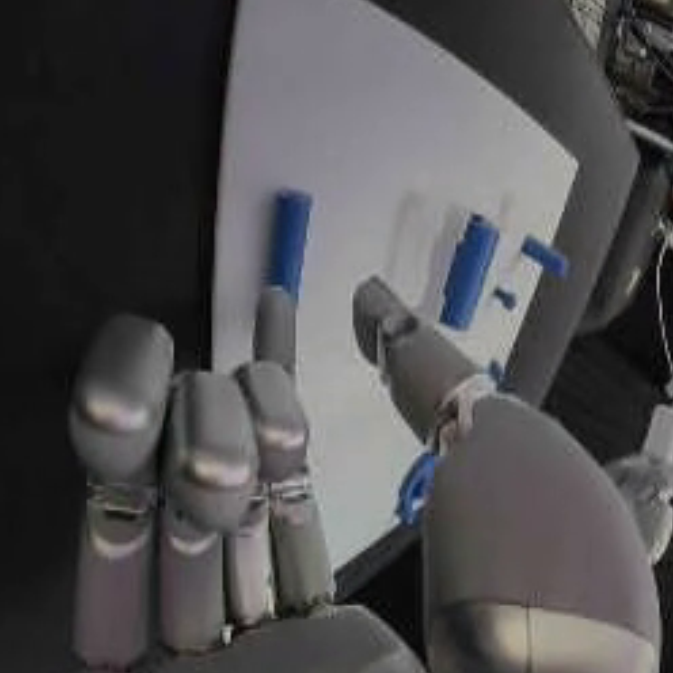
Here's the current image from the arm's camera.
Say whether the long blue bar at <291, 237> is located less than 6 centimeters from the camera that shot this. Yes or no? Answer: no
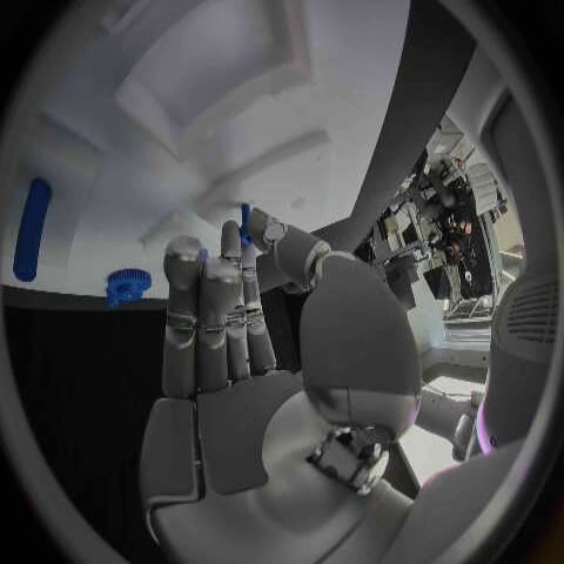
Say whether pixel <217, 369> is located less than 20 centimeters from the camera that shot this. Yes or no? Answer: yes
